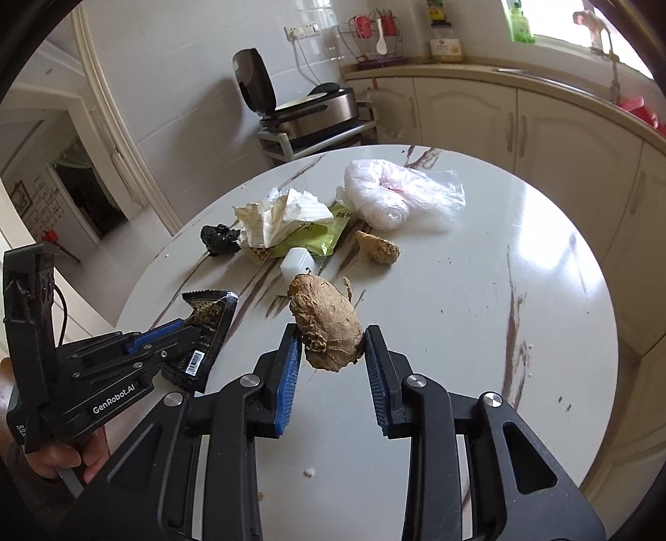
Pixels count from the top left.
Query: Looking at this photo, what's the depth of the spot at 209,172? Tell me briefly.
Result: The camera depth at the spot at 209,172 is 85.3 centimetres.
Query: Estimate the distance from the camera to the spot at 143,145. Use a full sentence.
Result: The distance from the camera to the spot at 143,145 is 65.2 centimetres.
Query: Which object, the spot at 319,383 or the spot at 209,330, has more distance to the camera? Use a full sentence.
Result: Between the spot at 319,383 and the spot at 209,330, the object deeper in the scene is the spot at 209,330.
Query: How far away does the spot at 427,353 sit from the point where this was shot? Use a full sentence.
Result: Along the camera's viewing axis, the spot at 427,353 is 13.2 centimetres out.
